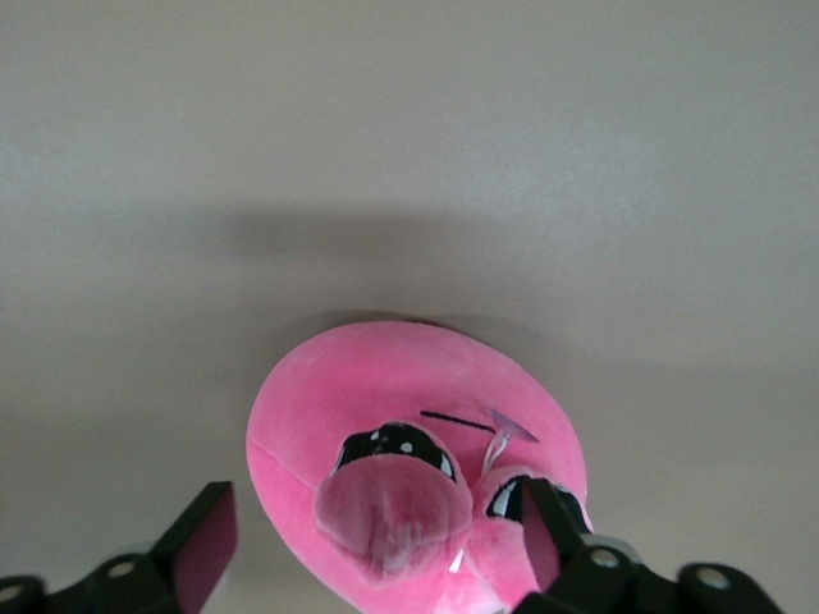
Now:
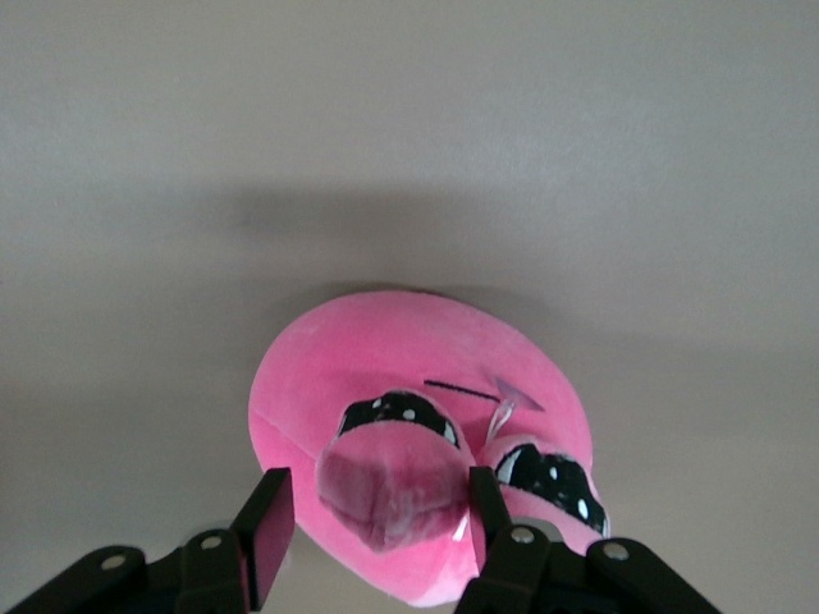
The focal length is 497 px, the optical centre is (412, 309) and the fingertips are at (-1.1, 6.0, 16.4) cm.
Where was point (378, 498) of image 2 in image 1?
[376, 532]
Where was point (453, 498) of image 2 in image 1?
[450, 531]
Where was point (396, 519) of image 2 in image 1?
[394, 553]
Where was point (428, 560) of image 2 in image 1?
[424, 592]
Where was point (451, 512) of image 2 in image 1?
[447, 545]
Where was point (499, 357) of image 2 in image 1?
[494, 387]
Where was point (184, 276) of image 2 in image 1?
[183, 303]
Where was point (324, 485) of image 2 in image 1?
[323, 517]
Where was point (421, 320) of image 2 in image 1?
[418, 350]
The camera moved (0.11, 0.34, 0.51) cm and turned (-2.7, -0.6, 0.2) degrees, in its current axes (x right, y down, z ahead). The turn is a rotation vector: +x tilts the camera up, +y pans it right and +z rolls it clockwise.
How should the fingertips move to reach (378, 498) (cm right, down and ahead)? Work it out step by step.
Same point in image 1: (376, 532)
Lens distortion: small
Corrected for the turn = (376, 532) rotated by (2.7, 0.6, -0.2) degrees = (383, 504)
Parallax in y = 504 - 498 = 6 px, too small to triangulate
Depth ≈ 16.0 cm
Right of the camera = (x - centre x) * depth / focal length = (378 - 412) * 16.0 / 497 = -1.1 cm
Down from the camera = (y - centre y) * depth / focal length = (498 - 309) * 16.0 / 497 = 6.1 cm
Offset = (right, down, depth) - fingertips = (-1.1, 6.1, 16.0) - (-1.1, 6.0, 16.4) = (0.0, 0.1, -0.4) cm
Between the fingers? yes
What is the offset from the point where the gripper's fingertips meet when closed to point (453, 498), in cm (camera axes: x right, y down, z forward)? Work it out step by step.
Same point in image 1: (450, 531)
Lens distortion: small
Corrected for the turn = (450, 531) rotated by (2.7, 0.6, -0.2) degrees = (455, 504)
Parallax in y = 504 - 498 = 6 px, too small to triangulate
Depth ≈ 16.5 cm
Right of the camera = (x - centre x) * depth / focal length = (453 - 412) * 16.5 / 497 = 1.4 cm
Down from the camera = (y - centre y) * depth / focal length = (498 - 309) * 16.5 / 497 = 6.3 cm
Offset = (right, down, depth) - fingertips = (1.4, 6.3, 16.5) - (-1.1, 6.0, 16.4) = (2.5, 0.3, 0.1) cm
Between the fingers? maybe
